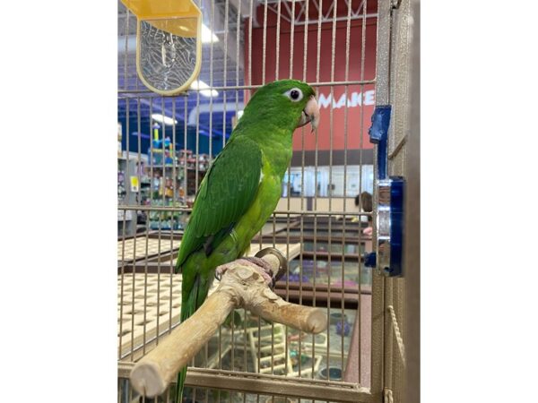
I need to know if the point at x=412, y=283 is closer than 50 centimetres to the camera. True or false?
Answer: true
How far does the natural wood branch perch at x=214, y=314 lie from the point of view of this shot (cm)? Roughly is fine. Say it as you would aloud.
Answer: thirty-six centimetres
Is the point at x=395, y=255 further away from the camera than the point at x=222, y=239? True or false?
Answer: false
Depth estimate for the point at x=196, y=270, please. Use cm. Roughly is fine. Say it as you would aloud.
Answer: fifty-two centimetres
